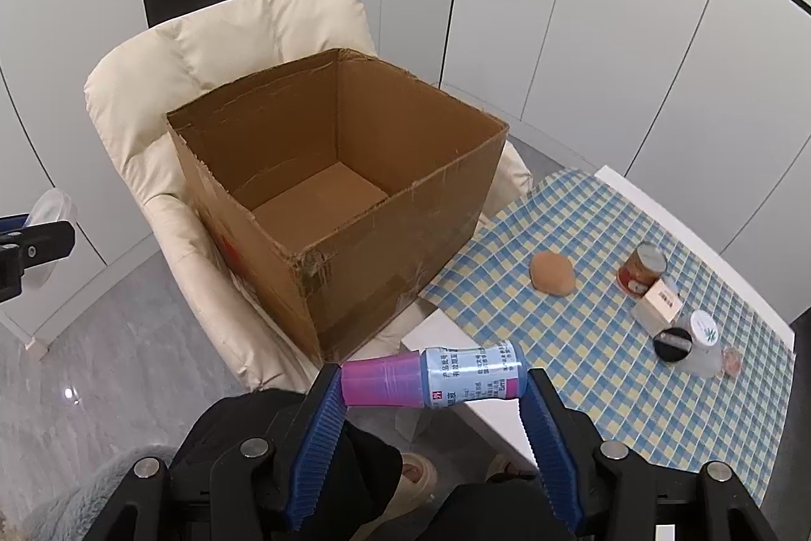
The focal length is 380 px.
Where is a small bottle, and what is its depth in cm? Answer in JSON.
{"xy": [440, 376], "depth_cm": 10.9}
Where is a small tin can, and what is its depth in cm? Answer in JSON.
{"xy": [646, 264], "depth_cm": 45.3}
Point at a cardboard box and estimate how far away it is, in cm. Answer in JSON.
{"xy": [340, 177], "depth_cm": 61.1}
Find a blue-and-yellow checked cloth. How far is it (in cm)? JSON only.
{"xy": [683, 421], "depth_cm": 38.8}
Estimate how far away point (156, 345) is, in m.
0.81
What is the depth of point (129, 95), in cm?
36.0
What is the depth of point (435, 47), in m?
1.37
